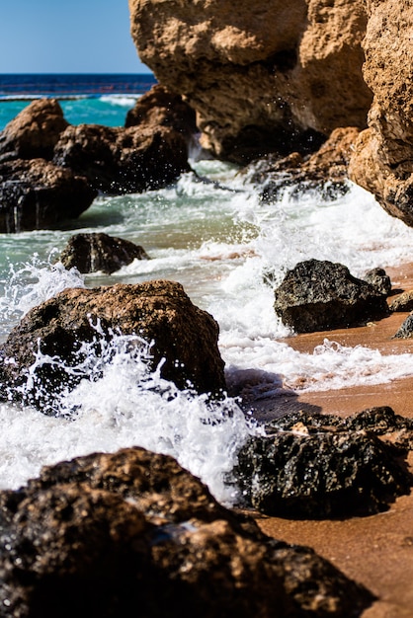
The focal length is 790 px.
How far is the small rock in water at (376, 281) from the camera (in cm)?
613.3
